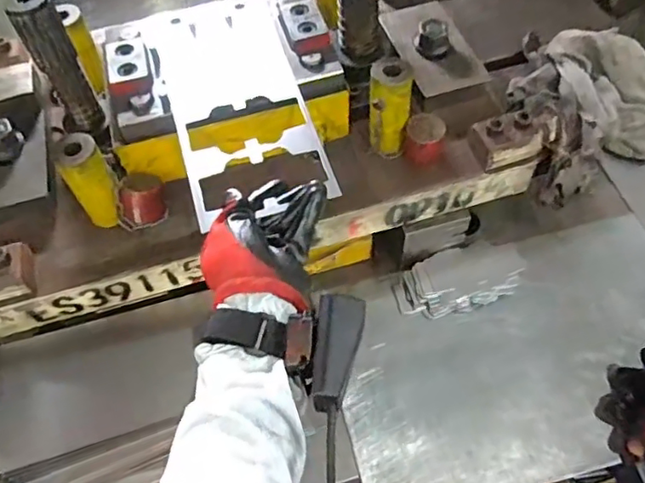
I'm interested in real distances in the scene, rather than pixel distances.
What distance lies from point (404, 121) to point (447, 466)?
0.345 m

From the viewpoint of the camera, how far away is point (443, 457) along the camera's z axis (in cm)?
57.6

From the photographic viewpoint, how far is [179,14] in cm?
63.5

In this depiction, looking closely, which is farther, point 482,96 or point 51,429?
point 482,96

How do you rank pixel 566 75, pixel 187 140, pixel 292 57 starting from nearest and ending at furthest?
pixel 187 140 < pixel 292 57 < pixel 566 75

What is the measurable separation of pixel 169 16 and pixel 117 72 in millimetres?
109

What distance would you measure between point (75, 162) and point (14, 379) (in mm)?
205

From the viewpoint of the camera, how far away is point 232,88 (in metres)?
0.570

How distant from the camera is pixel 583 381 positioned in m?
0.615

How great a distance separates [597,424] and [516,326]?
128mm

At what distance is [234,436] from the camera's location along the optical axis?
0.333 meters

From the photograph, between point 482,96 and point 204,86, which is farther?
point 482,96

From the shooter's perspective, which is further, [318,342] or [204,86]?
[204,86]

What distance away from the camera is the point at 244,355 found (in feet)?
1.191

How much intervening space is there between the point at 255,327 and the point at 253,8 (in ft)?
1.322

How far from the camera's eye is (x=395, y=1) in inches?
30.65

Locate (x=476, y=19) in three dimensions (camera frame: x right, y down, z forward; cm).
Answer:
(25.1, -36.2, 94.7)

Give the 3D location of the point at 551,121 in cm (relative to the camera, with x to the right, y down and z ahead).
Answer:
(23.5, -12.3, 59.6)

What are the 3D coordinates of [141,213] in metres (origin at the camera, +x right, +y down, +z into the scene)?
(-0.175, -0.027, 0.563)

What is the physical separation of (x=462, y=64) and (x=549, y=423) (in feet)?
1.301

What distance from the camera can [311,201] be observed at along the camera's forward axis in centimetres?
46.5

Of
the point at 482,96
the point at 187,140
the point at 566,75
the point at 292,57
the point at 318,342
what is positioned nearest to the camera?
the point at 318,342

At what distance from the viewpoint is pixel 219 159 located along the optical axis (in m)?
0.513
